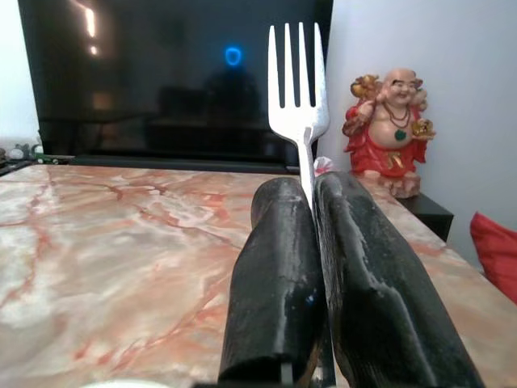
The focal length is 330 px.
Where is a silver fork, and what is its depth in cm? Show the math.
Pixel: (300, 124)
Edges: (269, 117), (328, 117)
Size in the image = 328 - 269 = 59 px
Real size ≈ 2.2 cm
Distance = focal length × real size / size in the image = 330 × 2.2 / 59 = 12.3 cm
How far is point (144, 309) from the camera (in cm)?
33.6
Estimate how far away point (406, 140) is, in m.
1.151
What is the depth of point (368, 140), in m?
1.182
